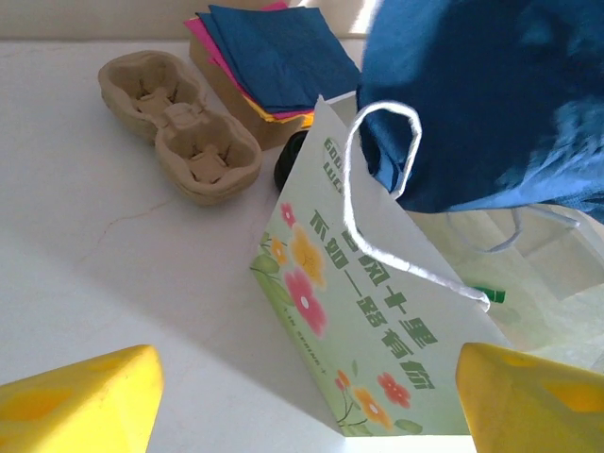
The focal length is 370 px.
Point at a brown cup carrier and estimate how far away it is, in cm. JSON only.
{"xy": [209, 155], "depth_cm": 45.3}
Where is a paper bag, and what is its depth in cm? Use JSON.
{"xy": [378, 332], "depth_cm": 24.7}
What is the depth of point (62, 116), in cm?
45.0
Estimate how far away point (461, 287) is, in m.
0.174
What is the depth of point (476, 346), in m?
0.086
